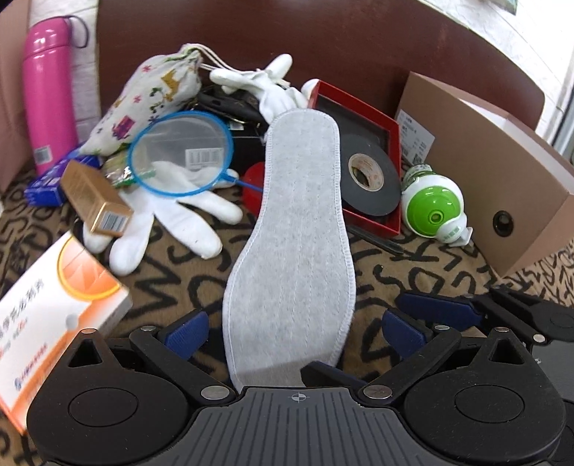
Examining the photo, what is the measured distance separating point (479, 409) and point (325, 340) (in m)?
0.103

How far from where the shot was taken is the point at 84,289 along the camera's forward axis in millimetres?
122

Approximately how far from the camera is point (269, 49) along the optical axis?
27.0 cm

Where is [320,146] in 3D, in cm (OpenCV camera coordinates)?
(2.5, -6.6, 20.3)

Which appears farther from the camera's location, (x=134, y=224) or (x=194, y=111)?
(x=194, y=111)

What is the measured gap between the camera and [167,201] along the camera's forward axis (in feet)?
0.678

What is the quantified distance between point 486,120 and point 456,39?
0.208 meters

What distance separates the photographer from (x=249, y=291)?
15.5 centimetres

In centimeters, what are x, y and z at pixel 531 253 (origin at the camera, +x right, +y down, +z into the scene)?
(24.7, 1.7, 19.8)

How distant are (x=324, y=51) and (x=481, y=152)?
0.215 metres

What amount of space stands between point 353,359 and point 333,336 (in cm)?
1.9

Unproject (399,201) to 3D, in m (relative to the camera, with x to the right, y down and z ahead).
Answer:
(0.096, -0.028, 0.225)

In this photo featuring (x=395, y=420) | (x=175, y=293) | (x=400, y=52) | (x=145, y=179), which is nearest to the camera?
(x=395, y=420)

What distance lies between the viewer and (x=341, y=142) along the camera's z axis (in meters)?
0.222

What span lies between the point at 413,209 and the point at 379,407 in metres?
0.199

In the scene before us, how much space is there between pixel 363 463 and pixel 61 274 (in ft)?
0.550

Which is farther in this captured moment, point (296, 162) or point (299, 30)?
point (299, 30)

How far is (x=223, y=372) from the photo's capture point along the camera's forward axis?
128mm

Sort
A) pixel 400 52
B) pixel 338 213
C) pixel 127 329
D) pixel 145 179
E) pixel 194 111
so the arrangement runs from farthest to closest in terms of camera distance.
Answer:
pixel 400 52
pixel 194 111
pixel 145 179
pixel 338 213
pixel 127 329

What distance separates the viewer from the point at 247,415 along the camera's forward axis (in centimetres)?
5.1

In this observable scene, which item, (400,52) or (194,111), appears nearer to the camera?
(194,111)

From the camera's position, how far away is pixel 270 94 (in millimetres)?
247

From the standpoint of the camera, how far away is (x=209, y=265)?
17.6 centimetres
